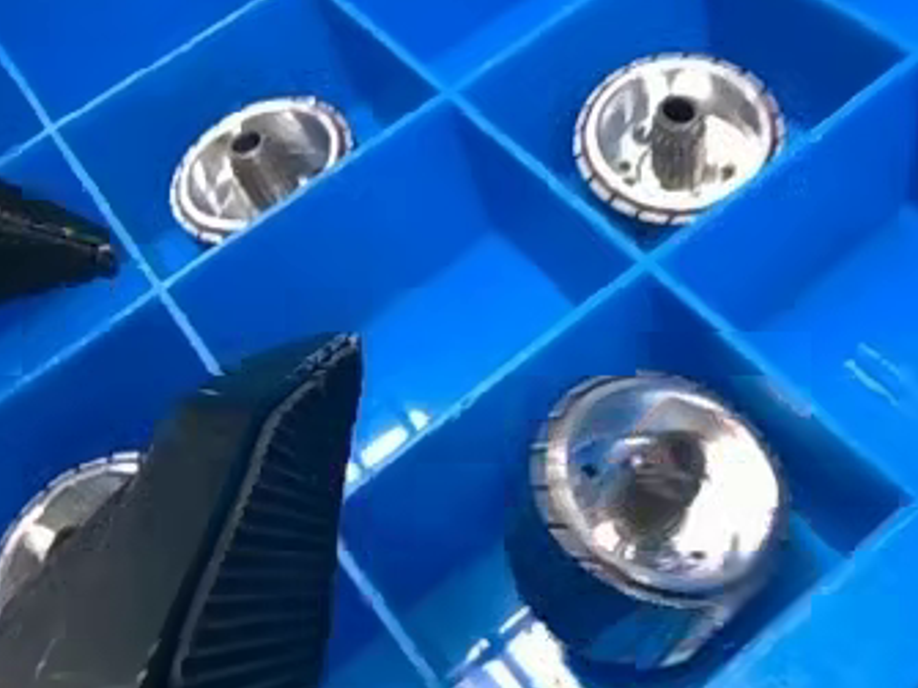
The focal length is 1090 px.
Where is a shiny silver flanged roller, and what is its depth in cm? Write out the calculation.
Location: (648, 530)
Edge pixels: (540, 615), (738, 417)
Apparent size = √((738 − 540)² + (615 − 417)²) = 280 px
Actual size ≈ 3.7 cm
Distance = focal length × actual size / apparent size = 1090 × 3.7 / 280 = 14.4 cm
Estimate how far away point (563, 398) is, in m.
0.149
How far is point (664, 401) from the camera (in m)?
0.147
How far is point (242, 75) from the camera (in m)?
0.204
